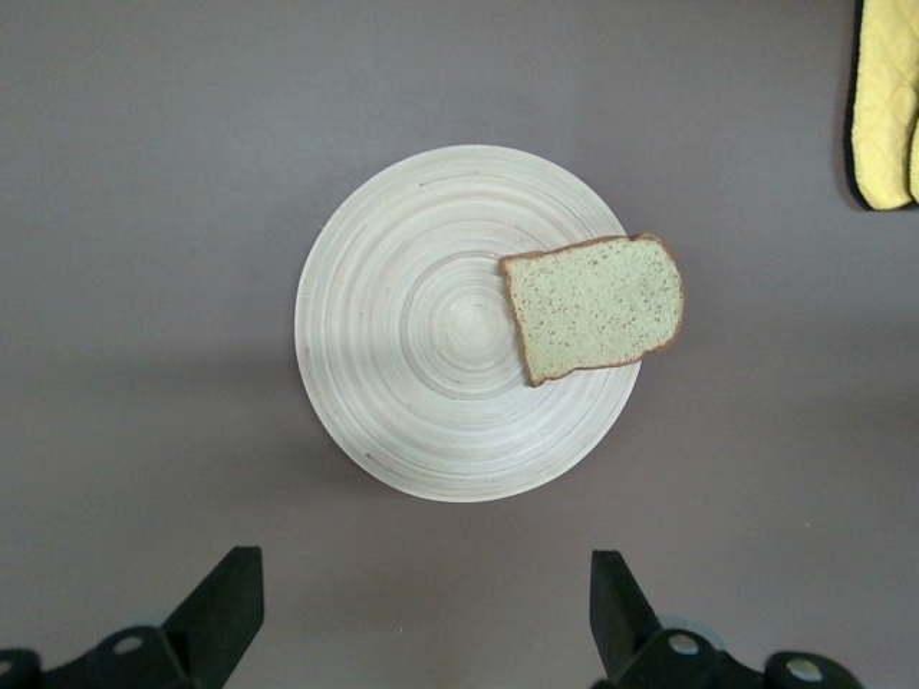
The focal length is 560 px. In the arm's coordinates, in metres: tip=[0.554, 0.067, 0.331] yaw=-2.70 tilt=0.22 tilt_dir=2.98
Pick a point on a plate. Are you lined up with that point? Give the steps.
Plate: pixel (407, 338)
Where the gripper would land: (383, 347)
Gap right in the picture ~ 0.020 m
Gap up in the picture ~ 0.006 m
Picture right, in the arm's axes = (cos(yaw), sin(yaw)) = (cos(-2.70), sin(-2.70)) = (-0.904, -0.427)
Picture up, in the arm's axes = (-sin(yaw), cos(yaw)) = (0.427, -0.904)
Move = gap right * picture right + gap up * picture up = 0.020 * (-0.904, -0.427) + 0.006 * (0.427, -0.904) = (-0.016, -0.014) m
New position = tip + move = (0.554, 0.067) + (-0.016, -0.014) = (0.538, 0.053) m
Length of the move = sqrt((-0.016)**2 + (-0.014)**2) = 0.021 m
Lined up (within 0.02 m)? 0.021 >= 0.02, so no
